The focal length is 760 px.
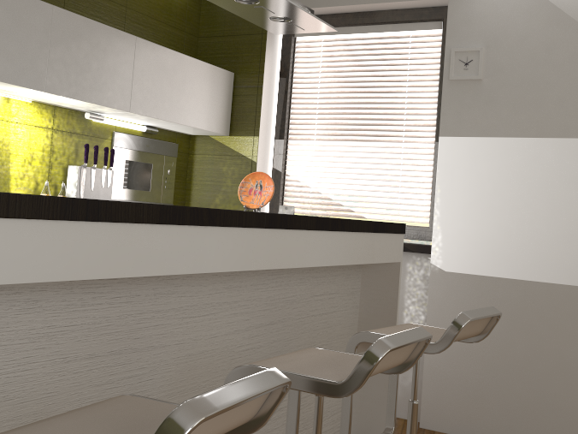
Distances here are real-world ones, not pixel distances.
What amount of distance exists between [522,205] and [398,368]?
7.26 feet

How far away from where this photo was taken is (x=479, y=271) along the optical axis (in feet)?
13.9

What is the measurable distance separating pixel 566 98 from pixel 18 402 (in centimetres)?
321

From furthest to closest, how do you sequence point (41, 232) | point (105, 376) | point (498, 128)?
point (498, 128), point (105, 376), point (41, 232)

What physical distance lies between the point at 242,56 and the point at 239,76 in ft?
0.46

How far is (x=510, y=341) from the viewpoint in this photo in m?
4.16

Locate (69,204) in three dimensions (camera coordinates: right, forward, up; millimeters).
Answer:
(-514, 1755, 30)

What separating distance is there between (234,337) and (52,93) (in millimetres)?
1622

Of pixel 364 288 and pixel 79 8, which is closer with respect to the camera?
pixel 364 288

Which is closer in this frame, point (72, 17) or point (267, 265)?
point (267, 265)

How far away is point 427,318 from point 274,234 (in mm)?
1952

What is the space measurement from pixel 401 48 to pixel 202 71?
1.27 metres

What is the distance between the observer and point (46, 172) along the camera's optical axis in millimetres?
4106

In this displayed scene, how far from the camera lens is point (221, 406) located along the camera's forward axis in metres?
1.16

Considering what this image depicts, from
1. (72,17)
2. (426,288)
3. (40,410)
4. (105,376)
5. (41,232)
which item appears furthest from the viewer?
(426,288)

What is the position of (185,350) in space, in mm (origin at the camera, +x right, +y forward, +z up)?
(-352, 2599, -454)

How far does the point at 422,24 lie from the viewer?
15.5 feet

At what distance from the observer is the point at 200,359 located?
8.81ft

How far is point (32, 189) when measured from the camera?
159 inches

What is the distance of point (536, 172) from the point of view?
4115 mm

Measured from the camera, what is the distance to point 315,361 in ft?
6.91

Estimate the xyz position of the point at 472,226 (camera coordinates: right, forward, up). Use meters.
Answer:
(1.01, 4.26, -0.05)

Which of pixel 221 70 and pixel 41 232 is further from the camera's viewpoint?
pixel 221 70
